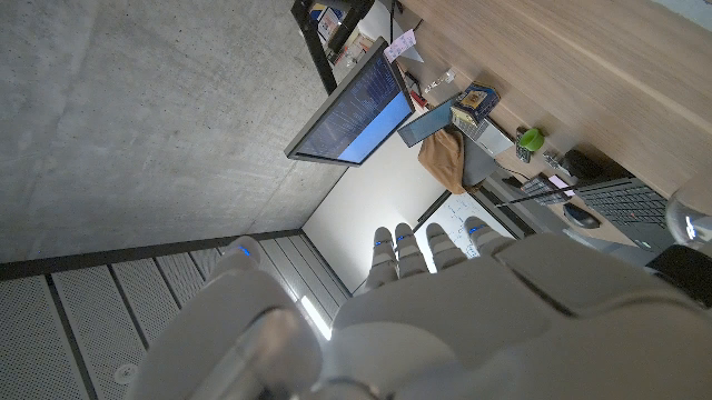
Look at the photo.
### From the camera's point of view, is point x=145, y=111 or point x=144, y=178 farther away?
point x=144, y=178

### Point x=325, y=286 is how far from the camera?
about 2360mm

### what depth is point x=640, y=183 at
about 454mm

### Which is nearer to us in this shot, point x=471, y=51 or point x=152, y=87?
point x=471, y=51

